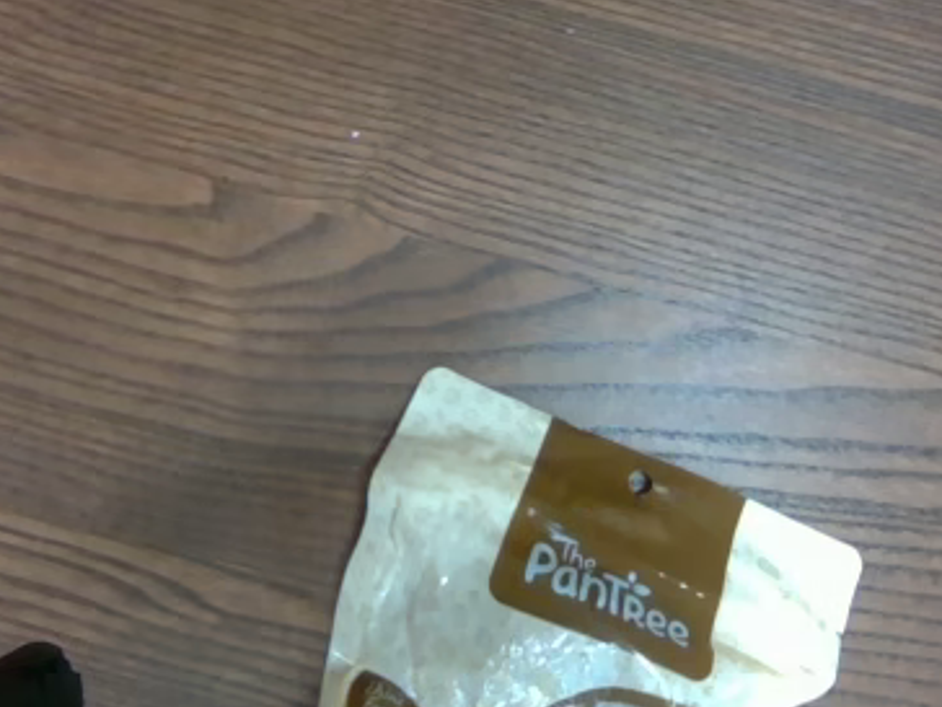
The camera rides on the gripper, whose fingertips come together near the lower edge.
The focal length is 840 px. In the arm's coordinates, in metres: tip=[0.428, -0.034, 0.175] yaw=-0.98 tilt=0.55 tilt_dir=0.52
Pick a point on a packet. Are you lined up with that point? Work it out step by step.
Packet: pixel (593, 612)
Spot straight below the gripper: (485, 549)
Error right in the picture ~ 0.035 m
Error up in the picture ~ -0.018 m
Picture right, in the arm's axes = (cos(yaw), sin(yaw)) = (cos(-0.98), sin(-0.98)) = (0.557, -0.830)
Picture up, in the arm's axes = (-sin(yaw), cos(yaw)) = (0.830, 0.557)
Move = error right * picture right + error up * picture up = 0.035 * (0.557, -0.830) + (-0.018) * (0.830, 0.557) = (0.005, -0.039) m
Goal = tip + move = (0.428, -0.034) + (0.005, -0.039) = (0.433, -0.073) m
Length of the move = sqrt(0.005**2 + (-0.039)**2) = 0.039 m
Lined up (within 0.02 m)? 0.039 >= 0.02, so no
